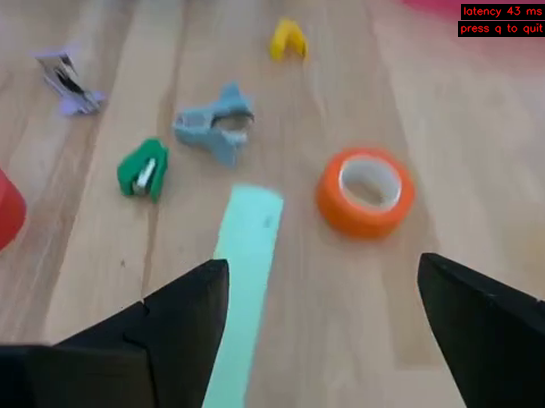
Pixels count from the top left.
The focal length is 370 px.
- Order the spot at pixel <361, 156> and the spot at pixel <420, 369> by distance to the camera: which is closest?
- the spot at pixel <420, 369>
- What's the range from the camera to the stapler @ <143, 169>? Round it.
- 9 inches
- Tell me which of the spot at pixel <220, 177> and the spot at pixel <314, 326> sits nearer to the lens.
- the spot at pixel <314, 326>
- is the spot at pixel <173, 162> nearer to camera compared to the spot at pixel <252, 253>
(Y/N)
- N
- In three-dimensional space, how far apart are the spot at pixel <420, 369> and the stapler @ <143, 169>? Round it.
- 8 inches
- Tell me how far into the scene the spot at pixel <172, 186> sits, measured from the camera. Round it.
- 10 inches
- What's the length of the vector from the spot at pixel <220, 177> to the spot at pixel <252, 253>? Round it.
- 4 inches
